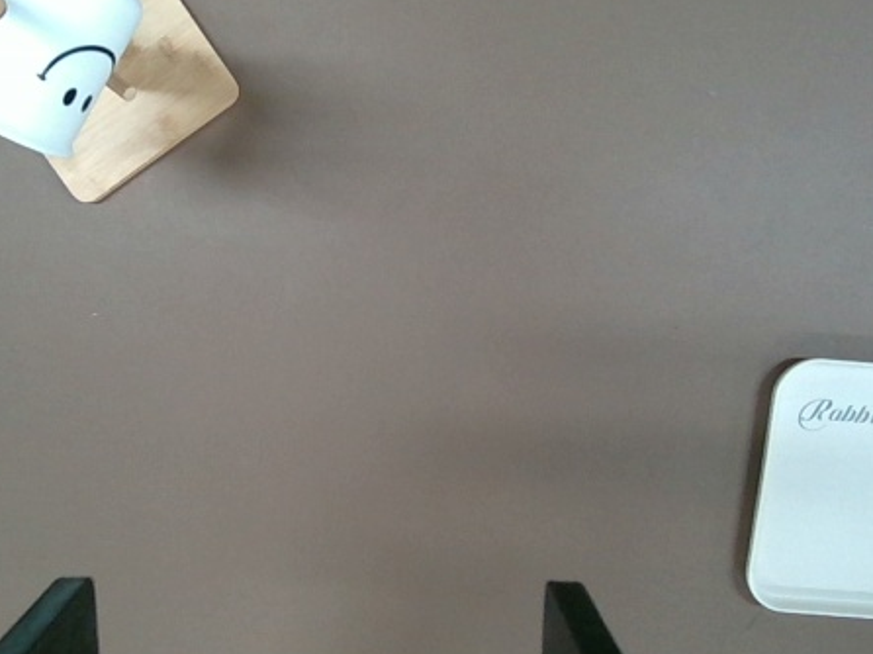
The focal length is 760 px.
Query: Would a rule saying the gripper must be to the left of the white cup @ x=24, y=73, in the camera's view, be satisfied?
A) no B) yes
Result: A
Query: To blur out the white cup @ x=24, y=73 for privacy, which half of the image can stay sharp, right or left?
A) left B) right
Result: B
